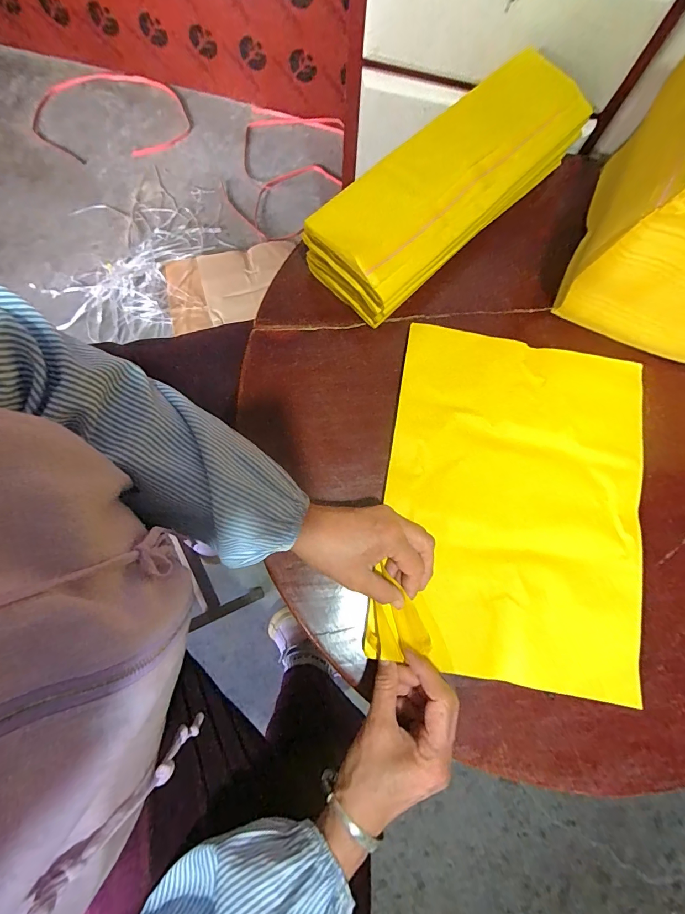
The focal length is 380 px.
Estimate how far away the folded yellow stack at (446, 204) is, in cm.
44.0
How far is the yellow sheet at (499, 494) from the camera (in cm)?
39.8
